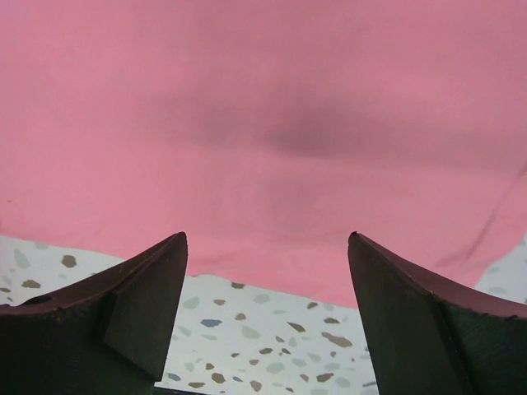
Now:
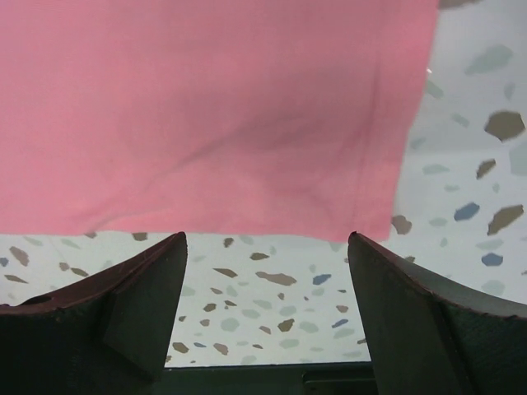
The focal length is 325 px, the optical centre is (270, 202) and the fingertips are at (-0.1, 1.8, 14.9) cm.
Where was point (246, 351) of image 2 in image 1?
[277, 391]
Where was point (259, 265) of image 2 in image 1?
[328, 327]
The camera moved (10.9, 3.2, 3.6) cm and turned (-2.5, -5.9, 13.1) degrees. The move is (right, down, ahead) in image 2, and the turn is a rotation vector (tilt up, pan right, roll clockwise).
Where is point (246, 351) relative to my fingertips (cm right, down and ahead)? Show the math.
Match in image 1: (277, 391)
Lens distortion: small
With the camera's turn undone = (277, 391) rotated by (2.5, 5.9, -13.1) degrees = (351, 365)
Parallax in x = 351 - 246 = 105 px
Pixels from centre = 351 - 270 = 81 px
Depth = (focal length * move right - pixels from centre * move ahead) / parallax = (325 * 10.9 - 81 * 3.6) / 105 = (3542.5 - 291.6) / 105 = 3250.9 / 105 = 31.0 cm
Right of the camera = (x - centre x) * depth / focal length = (246 - 270) * 31.0 / 325 = -2.3 cm
Down from the camera = (y - centre y) * depth / focal length = (351 - 202) * 31.0 / 325 = 14.2 cm
Offset = (right, down, depth) - fingertips = (-2.3, 14.2, 31.0) - (-0.1, 1.8, 14.9) = (-2.2, 12.4, 16.1) cm
If I closed now, would that point be between the fingertips? no
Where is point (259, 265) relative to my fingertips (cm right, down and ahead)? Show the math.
Match in image 1: (328, 327)
Lens distortion: small
With the camera's turn undone = (328, 327) rotated by (2.5, 5.9, -13.1) degrees = (388, 294)
Parallax in x = 388 - 259 = 129 px
Pixels from centre = 388 - 270 = 118 px
Depth = (focal length * move right - pixels from centre * move ahead) / parallax = (325 * 10.9 - 118 * 3.6) / 129 = (3542.5 - 424.8) / 129 = 3117.7 / 129 = 24.2 cm
Right of the camera = (x - centre x) * depth / focal length = (259 - 270) * 24.2 / 325 = -0.8 cm
Down from the camera = (y - centre y) * depth / focal length = (265 - 202) * 24.2 / 325 = 4.7 cm
Offset = (right, down, depth) - fingertips = (-0.8, 4.7, 24.2) - (-0.1, 1.8, 14.9) = (-0.7, 2.9, 9.3) cm
If I closed now, would that point be between the fingertips? no
